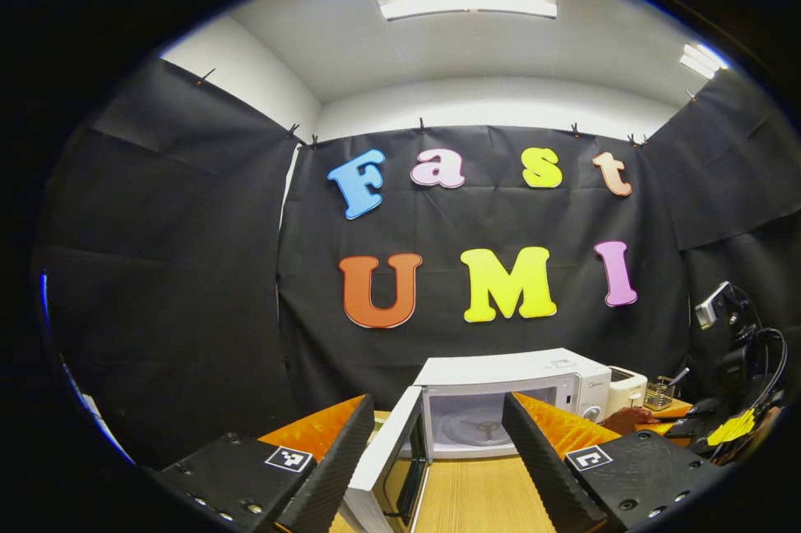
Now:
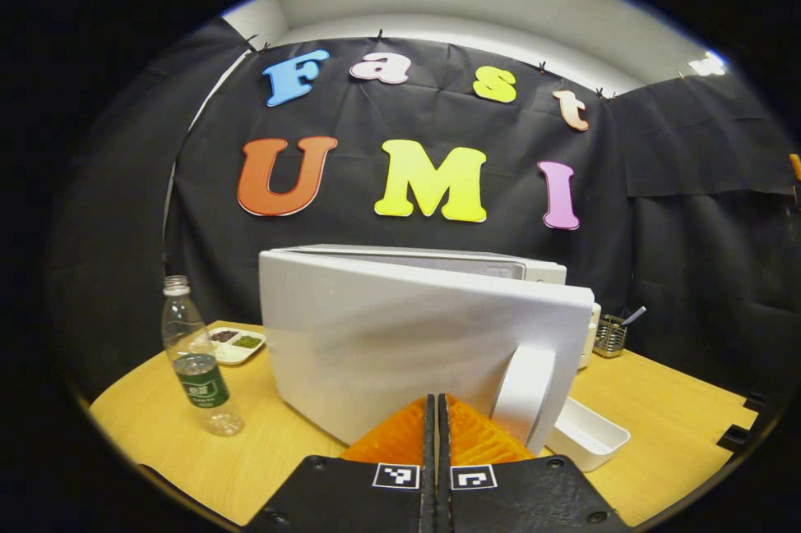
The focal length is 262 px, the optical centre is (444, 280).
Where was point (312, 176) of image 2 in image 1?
[407, 293]
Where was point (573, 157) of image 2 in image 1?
[624, 227]
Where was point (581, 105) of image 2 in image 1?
[620, 165]
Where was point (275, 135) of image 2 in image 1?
[365, 253]
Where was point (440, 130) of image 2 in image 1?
[505, 232]
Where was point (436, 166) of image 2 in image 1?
[508, 271]
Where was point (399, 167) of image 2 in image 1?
[478, 277]
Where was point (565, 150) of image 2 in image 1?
[615, 222]
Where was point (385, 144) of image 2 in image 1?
[462, 256]
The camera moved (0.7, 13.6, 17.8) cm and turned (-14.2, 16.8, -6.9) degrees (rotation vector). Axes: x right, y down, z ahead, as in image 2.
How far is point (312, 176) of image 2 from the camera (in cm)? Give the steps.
In image 1: (407, 293)
Lens distortion: too large to triangulate
Depth ≈ 62.9 cm
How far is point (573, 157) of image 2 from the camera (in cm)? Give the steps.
In image 1: (624, 227)
Lens distortion: too large to triangulate
Depth ≈ 81.4 cm
